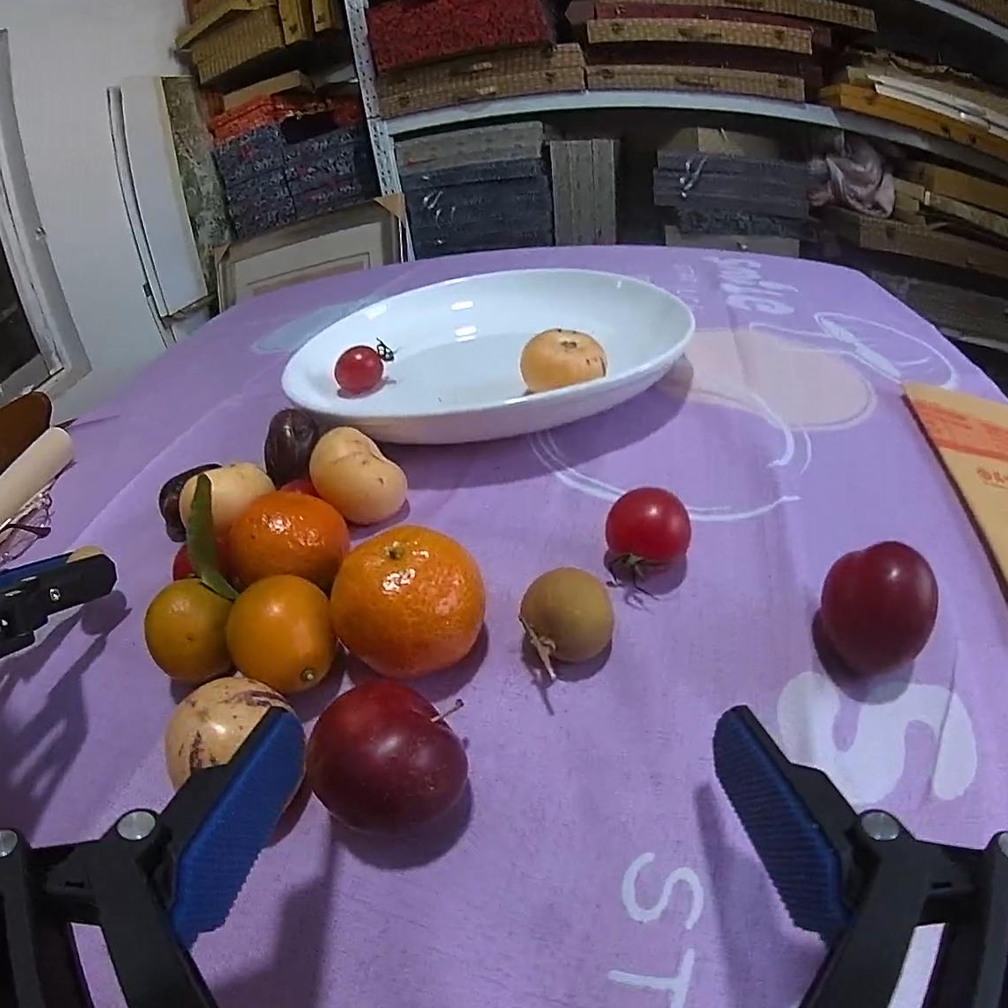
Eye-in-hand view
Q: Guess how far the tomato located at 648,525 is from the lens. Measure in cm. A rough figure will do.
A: Depth: 18 cm.
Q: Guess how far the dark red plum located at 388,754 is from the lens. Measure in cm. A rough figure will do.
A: Depth: 12 cm.
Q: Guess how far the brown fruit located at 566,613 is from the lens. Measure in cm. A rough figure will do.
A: Depth: 16 cm.
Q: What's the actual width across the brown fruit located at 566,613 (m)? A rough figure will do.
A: Close to 0.03 m.
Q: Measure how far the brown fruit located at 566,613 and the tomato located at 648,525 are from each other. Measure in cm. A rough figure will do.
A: They're about 4 cm apart.
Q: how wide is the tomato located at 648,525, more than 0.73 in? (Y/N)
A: Y
